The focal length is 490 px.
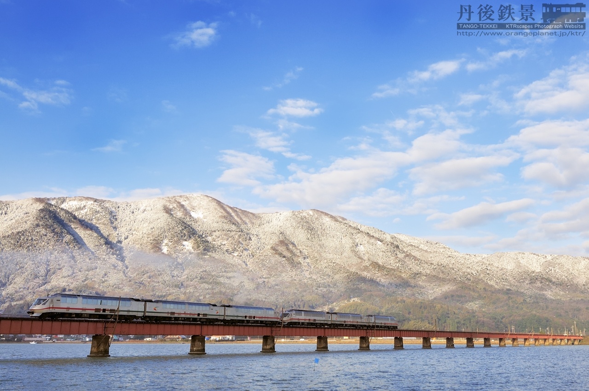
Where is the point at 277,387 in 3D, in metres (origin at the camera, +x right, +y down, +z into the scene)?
(-2.09, 23.79, 61.44)

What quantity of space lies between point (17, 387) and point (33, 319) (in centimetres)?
2329

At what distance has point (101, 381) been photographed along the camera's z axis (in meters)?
62.7

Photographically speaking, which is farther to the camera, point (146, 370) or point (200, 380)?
point (146, 370)

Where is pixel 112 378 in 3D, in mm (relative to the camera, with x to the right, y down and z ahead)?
(-24049, 24232, 65562)

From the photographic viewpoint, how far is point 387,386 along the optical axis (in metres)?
64.9

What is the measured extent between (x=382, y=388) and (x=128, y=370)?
3842 cm

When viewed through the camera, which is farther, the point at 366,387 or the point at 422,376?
the point at 422,376

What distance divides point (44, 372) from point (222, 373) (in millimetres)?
26257

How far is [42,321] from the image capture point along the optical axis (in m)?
78.8

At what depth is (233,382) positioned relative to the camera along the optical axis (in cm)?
6438

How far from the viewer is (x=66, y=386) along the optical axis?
57.9 metres

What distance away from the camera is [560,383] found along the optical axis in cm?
7294

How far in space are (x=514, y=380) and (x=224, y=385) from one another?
44.7 m

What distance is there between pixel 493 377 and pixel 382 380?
21.1 metres

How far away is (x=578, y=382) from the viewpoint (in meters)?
73.8

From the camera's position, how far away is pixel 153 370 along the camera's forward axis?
77125mm

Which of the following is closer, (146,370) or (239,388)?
(239,388)

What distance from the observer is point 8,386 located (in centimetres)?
5766

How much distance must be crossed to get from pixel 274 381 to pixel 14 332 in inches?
1628

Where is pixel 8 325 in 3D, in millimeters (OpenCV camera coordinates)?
(-43374, 19684, 74938)
